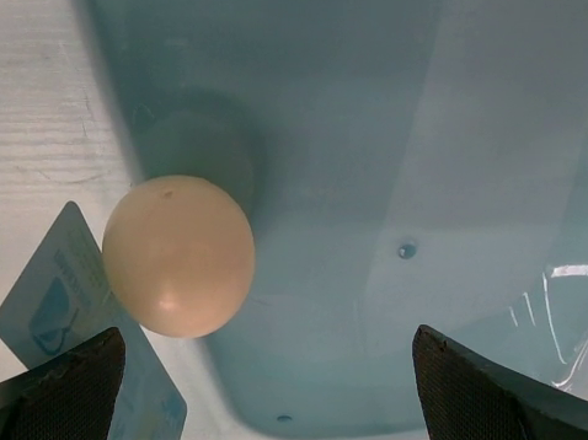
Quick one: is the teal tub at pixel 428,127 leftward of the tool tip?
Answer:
no
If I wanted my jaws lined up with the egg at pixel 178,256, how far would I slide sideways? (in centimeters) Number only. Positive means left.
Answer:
+2.2
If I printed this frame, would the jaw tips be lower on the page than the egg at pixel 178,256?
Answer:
yes
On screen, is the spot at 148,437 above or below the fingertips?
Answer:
below
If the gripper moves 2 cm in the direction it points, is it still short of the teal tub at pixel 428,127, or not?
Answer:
yes
